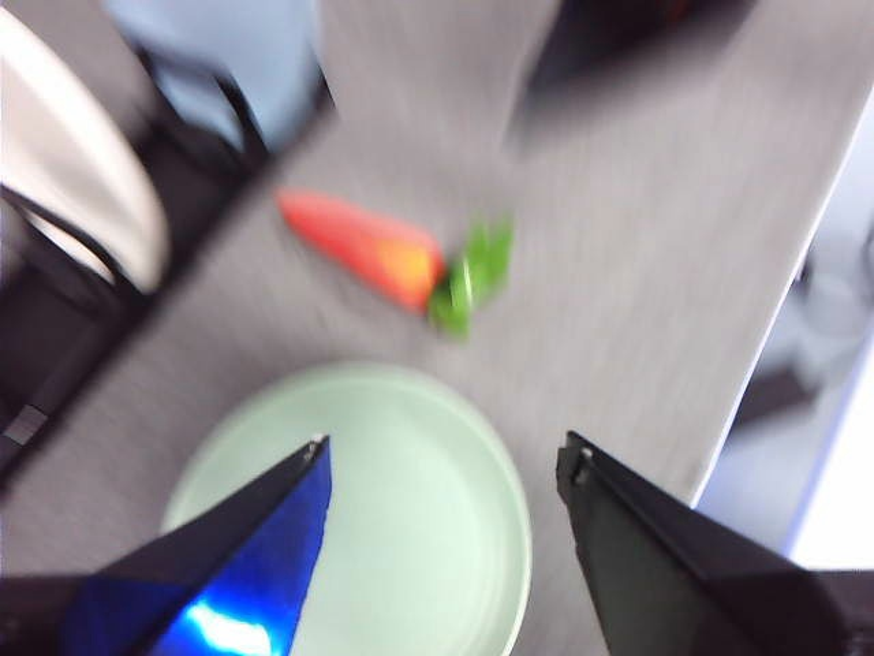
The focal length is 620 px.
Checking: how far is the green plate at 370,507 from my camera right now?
Along the camera's viewing axis, the green plate at 370,507 is 354 millimetres out.

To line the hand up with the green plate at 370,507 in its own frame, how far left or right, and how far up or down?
Aligning the claw with the green plate at 370,507 in the gripper's frame takes 43 millimetres to the left and 148 millimetres down.

